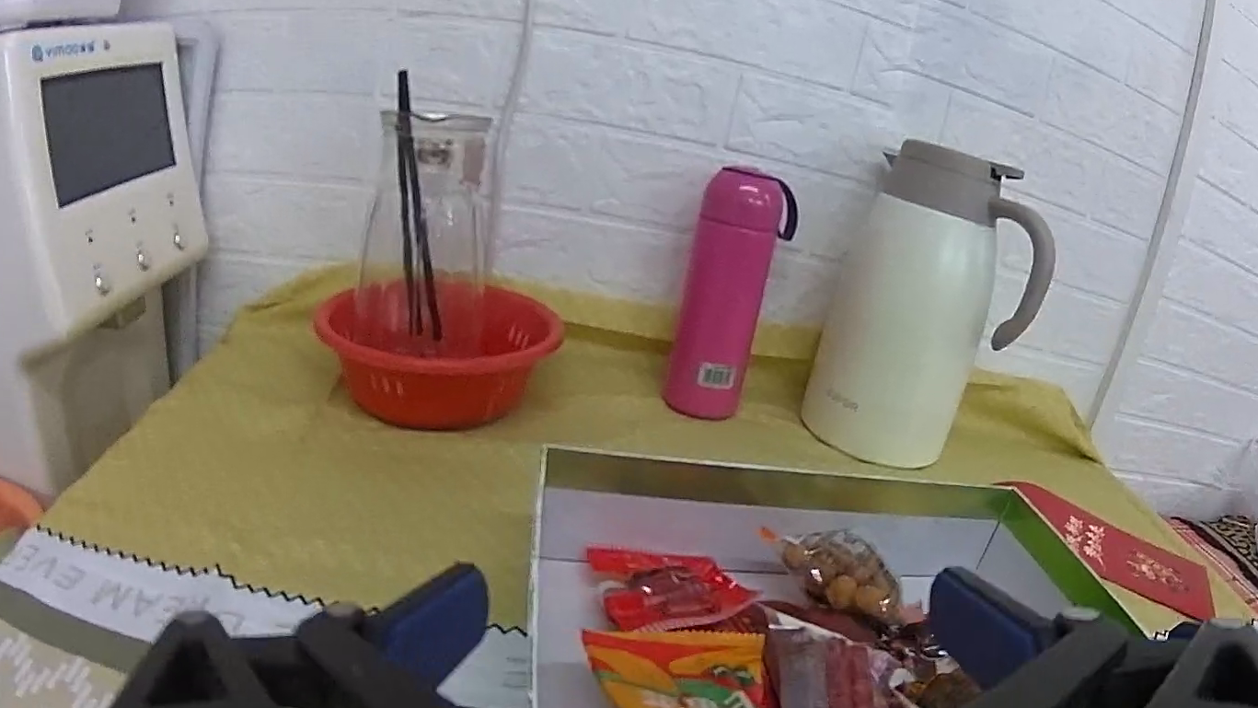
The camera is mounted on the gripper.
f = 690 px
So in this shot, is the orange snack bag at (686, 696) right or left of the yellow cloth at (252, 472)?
right
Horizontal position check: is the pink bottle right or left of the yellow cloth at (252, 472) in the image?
right
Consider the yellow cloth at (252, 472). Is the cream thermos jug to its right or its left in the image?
right
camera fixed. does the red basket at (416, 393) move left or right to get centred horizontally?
right
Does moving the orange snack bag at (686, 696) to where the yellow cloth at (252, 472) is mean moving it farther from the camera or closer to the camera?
farther
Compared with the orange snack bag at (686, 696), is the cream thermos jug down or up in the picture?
up
